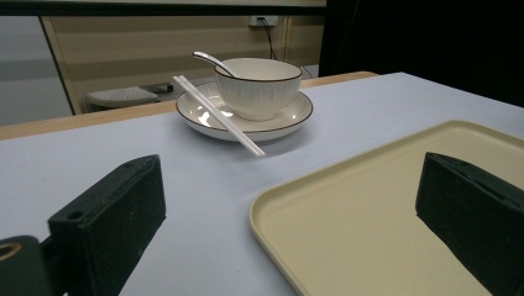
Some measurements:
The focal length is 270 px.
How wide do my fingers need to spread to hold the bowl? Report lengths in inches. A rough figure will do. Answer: 4 inches
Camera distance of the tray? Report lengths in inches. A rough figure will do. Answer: 8 inches
